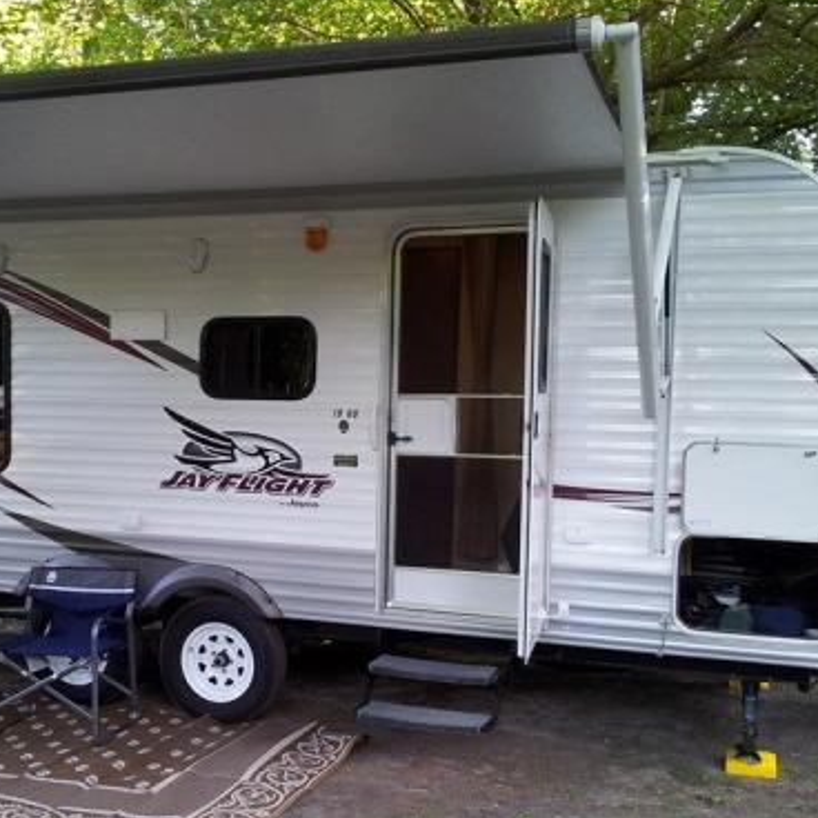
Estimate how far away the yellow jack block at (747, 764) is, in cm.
491.0
